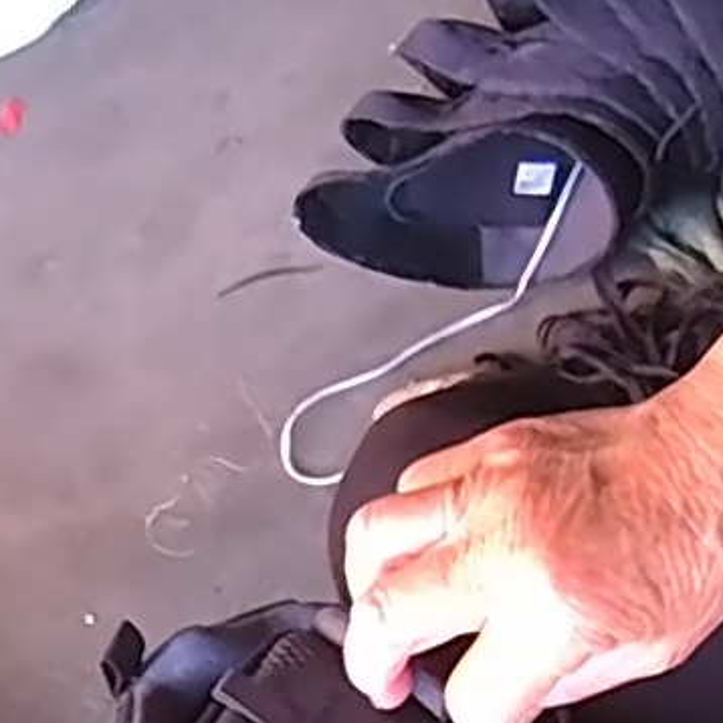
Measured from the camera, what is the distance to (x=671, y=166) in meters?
0.89

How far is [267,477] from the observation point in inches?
34.33

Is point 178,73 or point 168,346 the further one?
point 178,73

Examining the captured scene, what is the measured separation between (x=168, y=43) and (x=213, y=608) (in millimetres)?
517

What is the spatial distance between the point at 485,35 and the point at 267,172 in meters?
0.23

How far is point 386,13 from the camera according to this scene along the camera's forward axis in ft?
3.55

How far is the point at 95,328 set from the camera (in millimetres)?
957

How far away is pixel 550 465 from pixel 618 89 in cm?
57.9

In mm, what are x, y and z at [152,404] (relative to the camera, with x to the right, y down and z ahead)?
(-160, 36, 913)

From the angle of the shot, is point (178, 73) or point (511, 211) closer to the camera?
point (511, 211)

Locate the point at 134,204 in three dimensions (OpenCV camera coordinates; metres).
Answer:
(-0.187, -0.126, 1.012)

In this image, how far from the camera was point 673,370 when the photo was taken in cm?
79.3

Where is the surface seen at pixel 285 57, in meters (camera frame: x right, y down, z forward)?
(-0.064, -0.261, 1.071)

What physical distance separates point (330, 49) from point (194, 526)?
453 mm

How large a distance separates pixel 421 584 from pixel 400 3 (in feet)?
2.83

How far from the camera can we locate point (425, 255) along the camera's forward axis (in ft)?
3.02

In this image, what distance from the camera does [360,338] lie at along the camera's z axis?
0.92 m

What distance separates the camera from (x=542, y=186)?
0.92 metres

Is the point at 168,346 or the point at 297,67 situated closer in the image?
the point at 168,346

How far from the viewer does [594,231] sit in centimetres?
89.7

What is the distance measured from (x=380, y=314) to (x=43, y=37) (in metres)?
0.42
